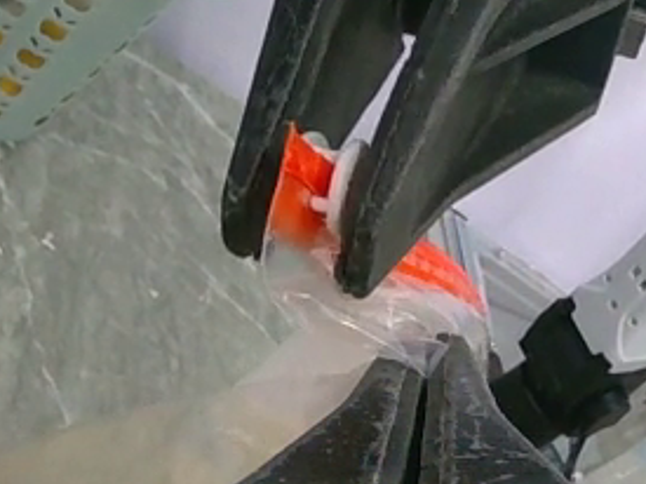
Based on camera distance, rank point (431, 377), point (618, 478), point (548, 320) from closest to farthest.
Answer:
point (431, 377) < point (548, 320) < point (618, 478)

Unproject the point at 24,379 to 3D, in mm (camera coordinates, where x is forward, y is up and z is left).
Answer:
(471, -66, 142)

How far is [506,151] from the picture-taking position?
158 millimetres

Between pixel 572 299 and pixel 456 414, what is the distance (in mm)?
564

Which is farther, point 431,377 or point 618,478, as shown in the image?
point 618,478

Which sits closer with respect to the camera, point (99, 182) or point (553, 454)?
point (99, 182)

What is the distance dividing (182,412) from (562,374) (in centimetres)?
26.9

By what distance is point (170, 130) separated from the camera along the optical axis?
0.69 metres

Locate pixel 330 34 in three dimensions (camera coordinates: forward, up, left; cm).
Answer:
(13.3, 3.0, -0.1)

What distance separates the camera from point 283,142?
132 millimetres

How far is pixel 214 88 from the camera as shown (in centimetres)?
77.3

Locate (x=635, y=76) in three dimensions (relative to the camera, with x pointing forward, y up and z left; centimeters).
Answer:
(84.4, 15.8, -29.7)

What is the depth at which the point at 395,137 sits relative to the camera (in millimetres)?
127

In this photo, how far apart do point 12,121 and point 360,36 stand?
43.1 cm

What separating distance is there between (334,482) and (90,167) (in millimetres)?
543

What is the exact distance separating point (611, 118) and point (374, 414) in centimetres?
83.1

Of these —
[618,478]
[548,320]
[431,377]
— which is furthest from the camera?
[618,478]

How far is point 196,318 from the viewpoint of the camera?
582 mm

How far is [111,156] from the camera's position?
62.4cm

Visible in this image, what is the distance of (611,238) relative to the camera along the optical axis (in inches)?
38.76

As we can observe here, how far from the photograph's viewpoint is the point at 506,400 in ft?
2.22

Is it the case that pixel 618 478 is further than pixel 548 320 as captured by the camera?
Yes

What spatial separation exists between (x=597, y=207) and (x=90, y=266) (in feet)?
1.92
